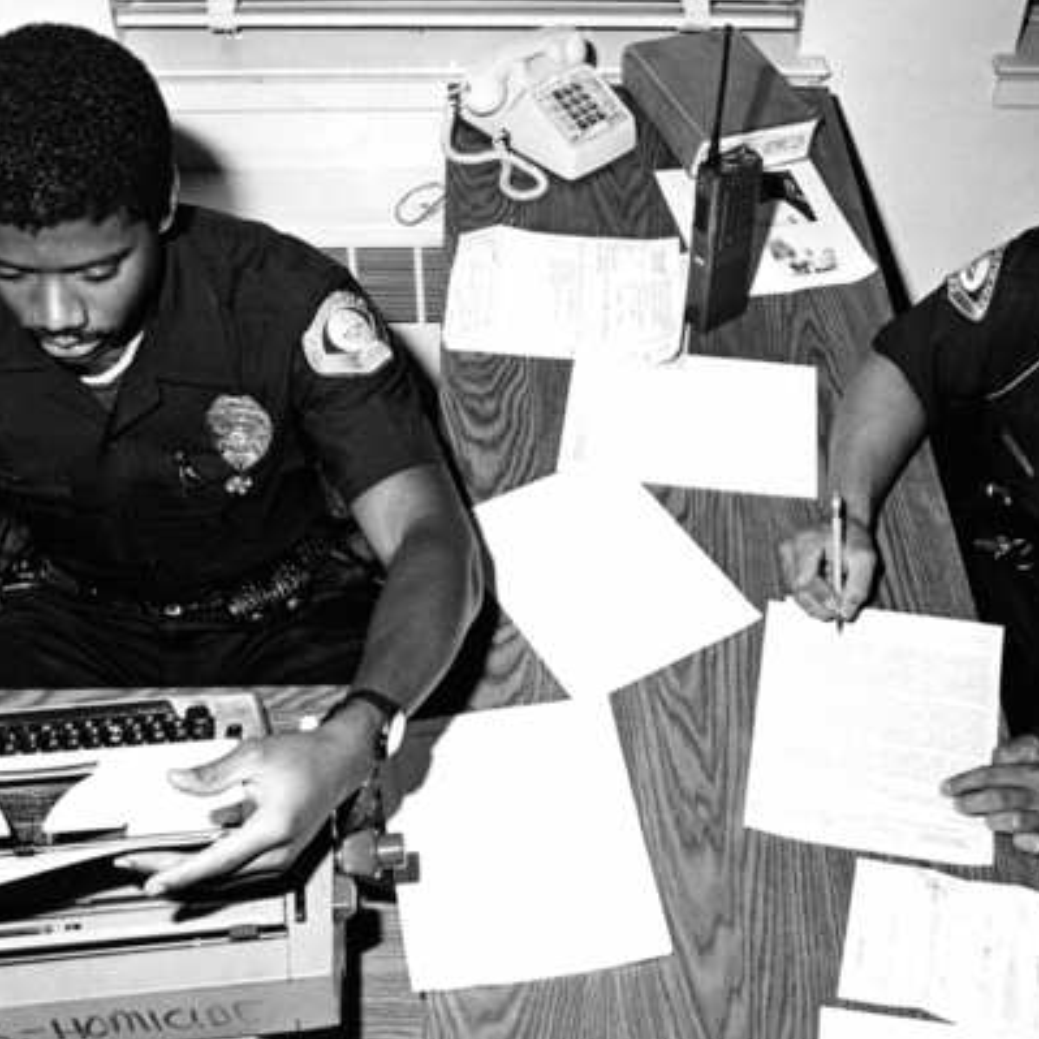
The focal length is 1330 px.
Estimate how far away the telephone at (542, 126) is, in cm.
195.8
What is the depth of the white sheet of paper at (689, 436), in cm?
160.6
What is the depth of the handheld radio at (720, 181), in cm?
163.5
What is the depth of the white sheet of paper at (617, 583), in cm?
143.4
